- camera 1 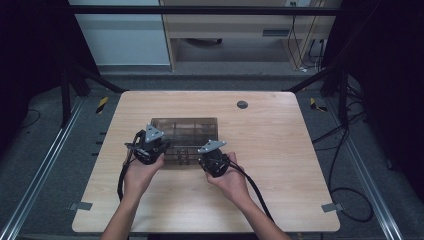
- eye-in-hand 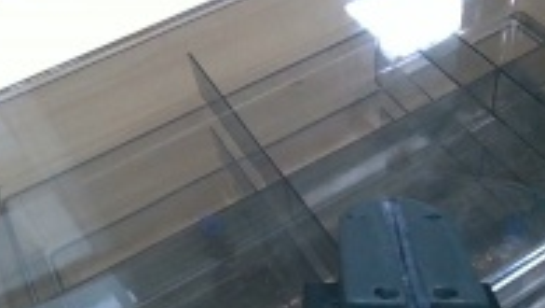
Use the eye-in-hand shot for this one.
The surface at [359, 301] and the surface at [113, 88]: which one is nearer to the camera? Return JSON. {"estimate": "surface at [359, 301]"}
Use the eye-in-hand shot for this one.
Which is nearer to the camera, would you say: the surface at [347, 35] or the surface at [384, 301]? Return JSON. {"estimate": "surface at [384, 301]"}
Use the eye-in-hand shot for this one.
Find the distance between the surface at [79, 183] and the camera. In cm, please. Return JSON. {"estimate_cm": 19.7}
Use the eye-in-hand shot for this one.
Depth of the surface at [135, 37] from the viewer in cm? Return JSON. {"estimate_cm": 18.7}
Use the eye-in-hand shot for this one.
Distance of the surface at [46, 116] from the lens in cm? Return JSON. {"estimate_cm": 18.4}
